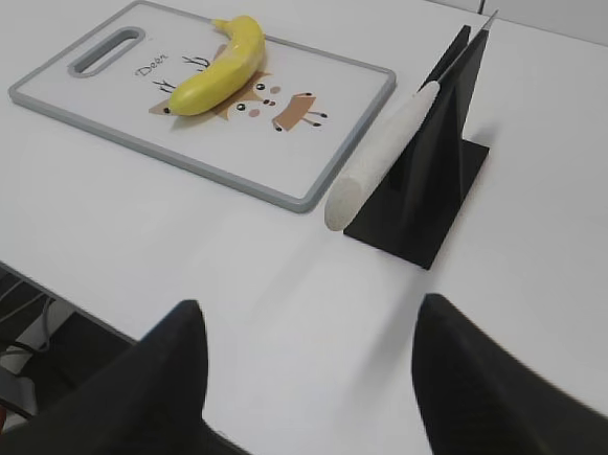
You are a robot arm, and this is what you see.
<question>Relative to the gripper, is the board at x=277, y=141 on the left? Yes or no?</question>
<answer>yes</answer>
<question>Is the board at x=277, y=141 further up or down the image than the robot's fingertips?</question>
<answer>up</answer>
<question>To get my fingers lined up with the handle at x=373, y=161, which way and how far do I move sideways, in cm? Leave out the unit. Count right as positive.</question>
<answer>3.5</answer>
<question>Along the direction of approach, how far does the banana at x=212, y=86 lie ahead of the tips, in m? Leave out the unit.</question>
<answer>0.416</answer>
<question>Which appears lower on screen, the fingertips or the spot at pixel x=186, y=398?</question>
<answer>the spot at pixel x=186, y=398</answer>
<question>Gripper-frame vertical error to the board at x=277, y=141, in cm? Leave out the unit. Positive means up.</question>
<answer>-5.2</answer>
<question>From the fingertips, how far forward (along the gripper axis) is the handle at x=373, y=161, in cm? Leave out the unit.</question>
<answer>16.4</answer>
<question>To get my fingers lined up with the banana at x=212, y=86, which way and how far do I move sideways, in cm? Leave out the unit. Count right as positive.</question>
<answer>-8.9</answer>
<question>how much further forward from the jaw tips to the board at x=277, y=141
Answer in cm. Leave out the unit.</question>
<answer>38.6</answer>
